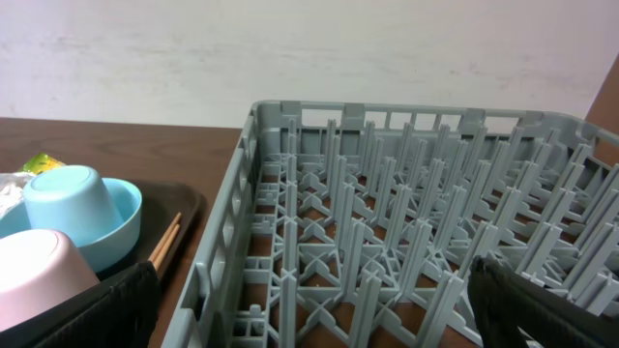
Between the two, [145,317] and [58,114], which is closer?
[145,317]

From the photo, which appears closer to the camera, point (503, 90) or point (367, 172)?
point (367, 172)

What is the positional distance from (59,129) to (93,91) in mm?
95

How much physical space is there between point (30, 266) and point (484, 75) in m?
0.657

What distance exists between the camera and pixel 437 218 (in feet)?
1.229

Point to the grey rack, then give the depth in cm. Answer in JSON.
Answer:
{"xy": [387, 242], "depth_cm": 32.7}

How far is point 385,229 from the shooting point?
1.206ft

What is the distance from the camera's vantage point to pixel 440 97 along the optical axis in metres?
0.580

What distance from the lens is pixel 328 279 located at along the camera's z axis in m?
0.292

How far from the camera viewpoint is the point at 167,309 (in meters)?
0.272

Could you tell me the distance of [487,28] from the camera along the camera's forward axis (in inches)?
20.53

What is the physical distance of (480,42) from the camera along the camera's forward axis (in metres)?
0.532

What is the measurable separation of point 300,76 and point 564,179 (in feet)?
1.418

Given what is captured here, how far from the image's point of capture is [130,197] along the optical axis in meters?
0.343

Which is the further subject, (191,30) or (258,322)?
(191,30)

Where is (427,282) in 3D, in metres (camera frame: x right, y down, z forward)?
(0.115, 0.104, 0.296)

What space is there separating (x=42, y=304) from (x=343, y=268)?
214 mm

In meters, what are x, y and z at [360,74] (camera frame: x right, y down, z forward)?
(0.096, -0.174, 0.560)
